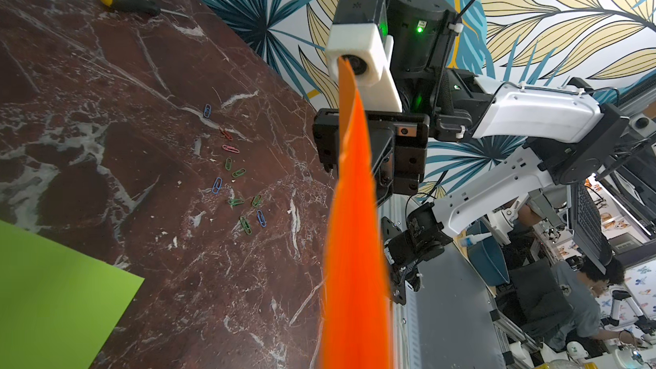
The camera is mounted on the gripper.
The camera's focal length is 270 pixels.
From this vantage point, how far off is the lime green document at (51, 300)?
A. 12.0 centimetres
B. 72.0 centimetres
C. 21.8 centimetres
D. 39.7 centimetres

C

The lime green document at (51, 300): left or right of the hand?
A. left
B. right

A

